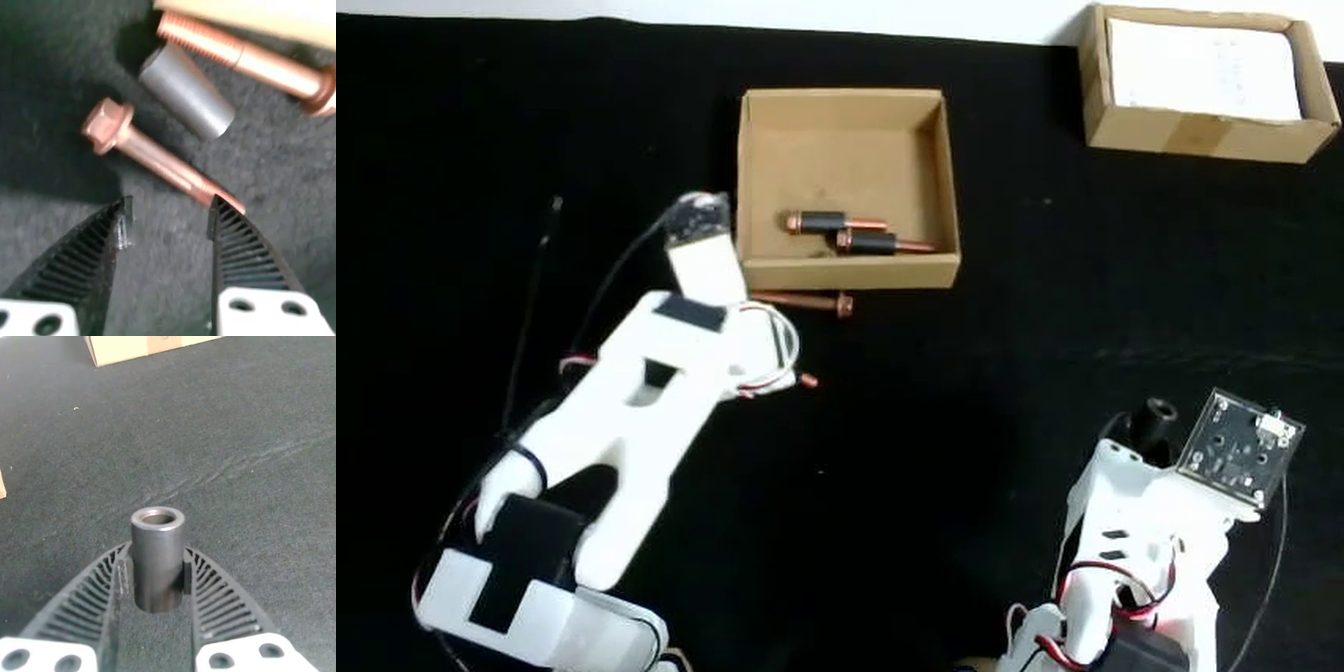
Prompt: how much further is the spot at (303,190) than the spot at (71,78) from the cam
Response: About 0.029m

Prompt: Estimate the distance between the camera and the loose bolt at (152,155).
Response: About 0.122m

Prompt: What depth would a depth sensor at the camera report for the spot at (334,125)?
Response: About 0.140m

